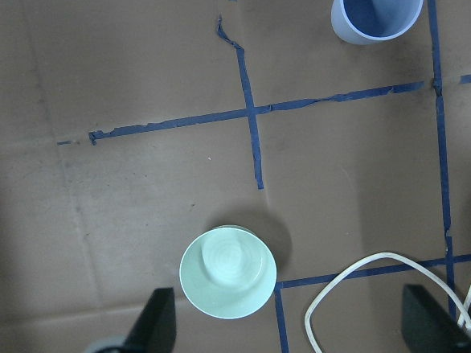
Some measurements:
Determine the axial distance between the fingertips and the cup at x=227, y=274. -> 32.7 centimeters
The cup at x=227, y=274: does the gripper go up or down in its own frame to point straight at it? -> down
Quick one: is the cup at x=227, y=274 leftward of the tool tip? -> yes
